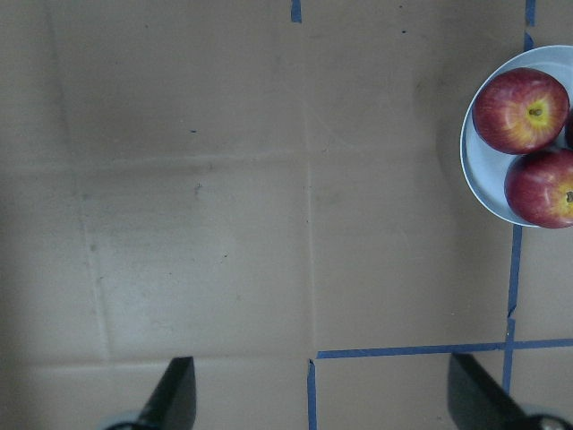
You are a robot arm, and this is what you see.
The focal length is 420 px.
The plate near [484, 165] sits on which side of the fingers, left or right? -> right
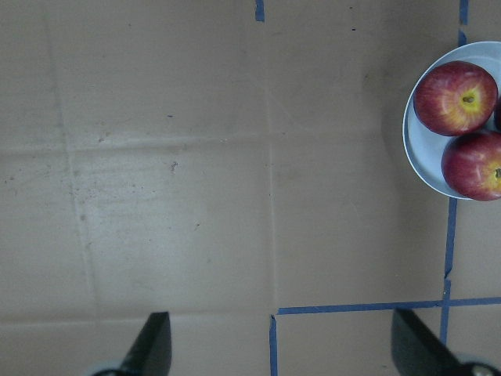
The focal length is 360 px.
The plate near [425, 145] sits on which side of the fingers, left or right? -> right
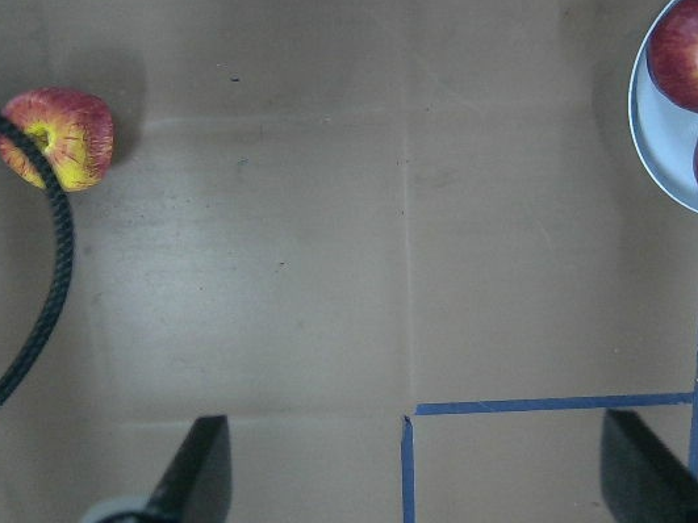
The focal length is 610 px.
The plate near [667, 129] sits on which side of the fingers, left or right? -> right
